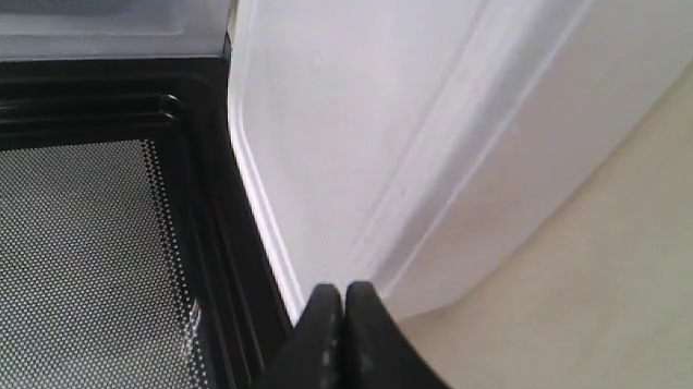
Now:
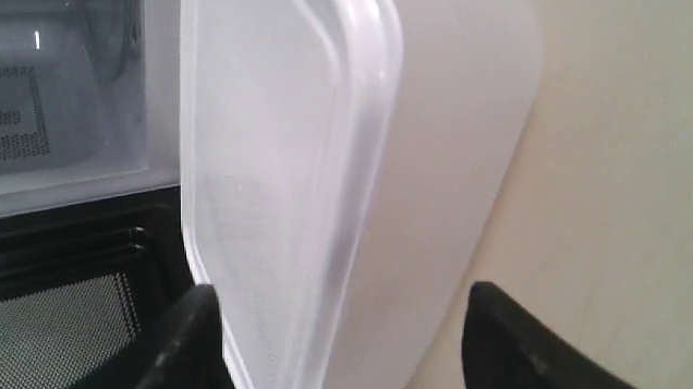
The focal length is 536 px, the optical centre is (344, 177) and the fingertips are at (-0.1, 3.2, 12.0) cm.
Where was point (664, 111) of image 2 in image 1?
out of view
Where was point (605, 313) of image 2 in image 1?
out of view
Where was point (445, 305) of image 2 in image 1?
[528, 232]
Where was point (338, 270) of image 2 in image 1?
[458, 166]
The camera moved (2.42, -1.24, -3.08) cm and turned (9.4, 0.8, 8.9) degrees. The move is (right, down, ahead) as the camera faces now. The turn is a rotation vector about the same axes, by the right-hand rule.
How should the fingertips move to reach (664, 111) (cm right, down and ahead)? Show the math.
Match in image 1: out of view, so can't triangulate
Estimated depth ≈ 11.7 cm
Right of the camera = (x − centre x) × depth / focal length = (664 − 344) × 11.7 / 536 = 7.0 cm
Down from the camera = (y − centre y) × depth / focal length = (111 − 177) × 11.7 / 536 = -1.4 cm
Offset = (right, down, depth) − fingertips = (7.0, -1.4, 11.7) − (-0.1, 3.2, 12.0) = (7.1, -4.6, -0.3) cm
Is that point where the fingertips would close? no
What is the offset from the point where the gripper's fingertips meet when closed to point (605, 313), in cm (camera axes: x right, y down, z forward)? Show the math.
Match in image 1: out of view, so can't triangulate
Estimated depth ≈ 14.0 cm
Right of the camera = (x − centre x) × depth / focal length = (605 − 344) × 14.0 / 536 = 6.8 cm
Down from the camera = (y − centre y) × depth / focal length = (313 − 177) × 14.0 / 536 = 3.6 cm
Offset = (right, down, depth) − fingertips = (6.8, 3.6, 14.0) − (-0.1, 3.2, 12.0) = (6.9, 0.4, 2.0) cm
Is that point where the fingertips would close? no
